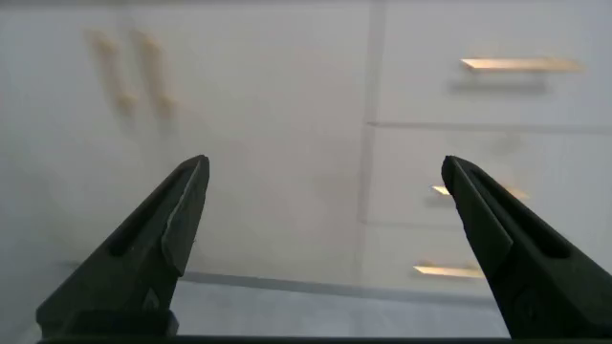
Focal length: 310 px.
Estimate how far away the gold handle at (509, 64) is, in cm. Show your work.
True size ≈ 18.0 cm
Endpoints: (466, 64), (580, 64)
Size in the image = 580 − 466 = 114 px
Depth = focal length × true size ÷ size in the image = 310 × 18.0 ÷ 114 = 48.9 cm
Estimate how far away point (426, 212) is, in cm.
66.3
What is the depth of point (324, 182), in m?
0.64
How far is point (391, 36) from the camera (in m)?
0.47
